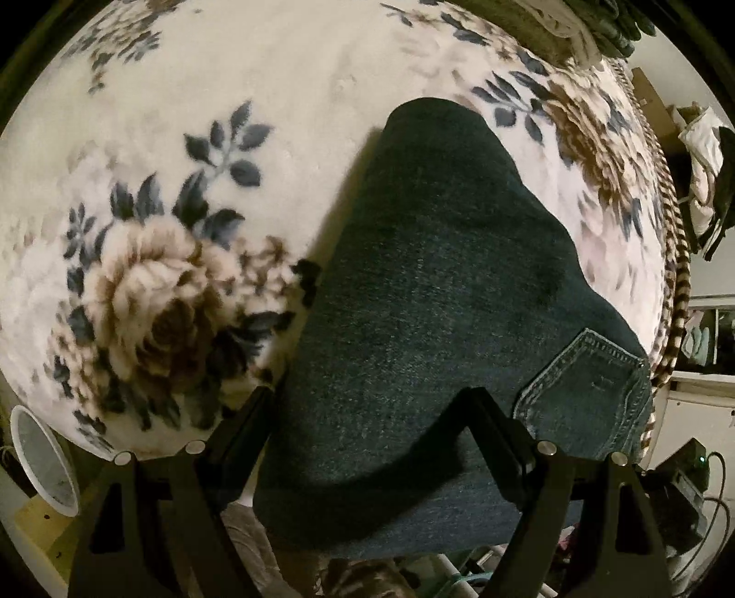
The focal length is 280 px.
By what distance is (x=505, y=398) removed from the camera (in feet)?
0.40

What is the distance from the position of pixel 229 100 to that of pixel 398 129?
97mm

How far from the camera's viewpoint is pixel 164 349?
0.401 feet

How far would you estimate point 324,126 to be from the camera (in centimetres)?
12.7

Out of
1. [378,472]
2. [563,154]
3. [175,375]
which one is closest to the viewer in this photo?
[378,472]

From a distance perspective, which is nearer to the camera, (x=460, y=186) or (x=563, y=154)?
(x=460, y=186)

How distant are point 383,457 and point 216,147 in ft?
0.55

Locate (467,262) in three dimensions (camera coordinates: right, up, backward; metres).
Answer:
(0.040, 0.020, -0.115)

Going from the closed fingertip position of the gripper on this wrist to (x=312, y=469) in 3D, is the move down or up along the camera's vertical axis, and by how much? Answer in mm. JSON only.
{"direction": "down", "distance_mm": 27}

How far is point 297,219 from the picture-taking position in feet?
0.44

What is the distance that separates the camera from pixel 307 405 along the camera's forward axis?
0.10 meters

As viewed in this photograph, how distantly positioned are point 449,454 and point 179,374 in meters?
0.14

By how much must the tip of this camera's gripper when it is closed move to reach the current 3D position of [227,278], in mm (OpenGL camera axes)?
(-75, 51, -3)

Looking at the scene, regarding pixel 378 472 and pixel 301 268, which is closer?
pixel 378 472

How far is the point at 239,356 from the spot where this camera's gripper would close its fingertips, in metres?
0.07

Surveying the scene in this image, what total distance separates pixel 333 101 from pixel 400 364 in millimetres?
140

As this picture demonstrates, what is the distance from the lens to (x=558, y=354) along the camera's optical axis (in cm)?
13.2

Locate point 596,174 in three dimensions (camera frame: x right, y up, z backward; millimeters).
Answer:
(209, 126, -179)

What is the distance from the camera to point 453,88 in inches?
5.57

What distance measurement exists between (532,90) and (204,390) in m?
0.33

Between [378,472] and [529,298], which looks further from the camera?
[529,298]

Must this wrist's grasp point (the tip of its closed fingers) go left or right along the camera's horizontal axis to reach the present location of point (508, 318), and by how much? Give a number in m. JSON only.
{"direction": "right", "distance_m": 0.064}

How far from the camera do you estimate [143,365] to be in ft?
0.39

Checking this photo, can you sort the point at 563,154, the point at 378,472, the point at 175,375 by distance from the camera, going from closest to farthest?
the point at 378,472 → the point at 175,375 → the point at 563,154

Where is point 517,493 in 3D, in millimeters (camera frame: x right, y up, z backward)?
(43, -54, -63)

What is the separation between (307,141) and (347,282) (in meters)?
0.08

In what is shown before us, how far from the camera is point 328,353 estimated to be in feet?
0.35
